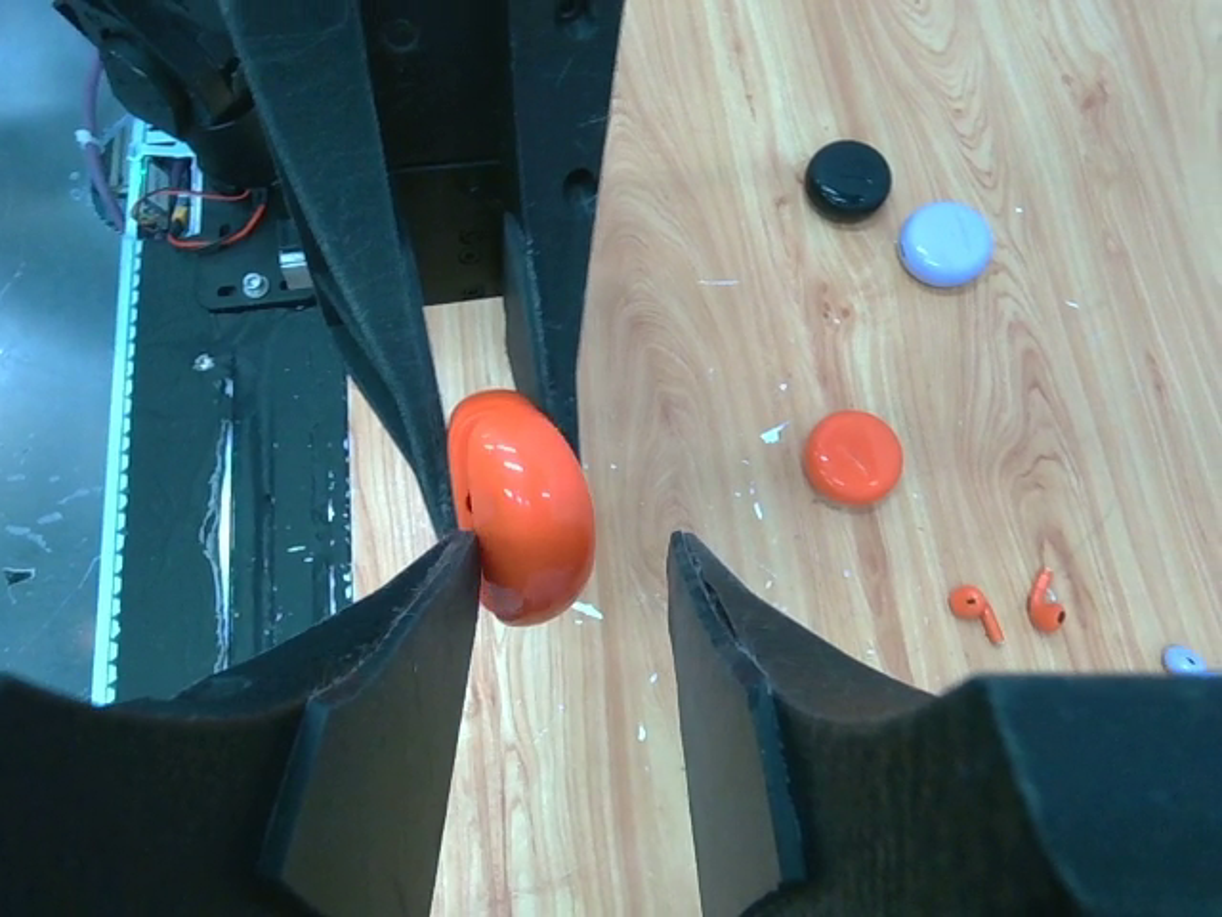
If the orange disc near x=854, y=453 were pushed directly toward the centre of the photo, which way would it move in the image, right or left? left
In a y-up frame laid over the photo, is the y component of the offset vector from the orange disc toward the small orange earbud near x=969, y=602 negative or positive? negative
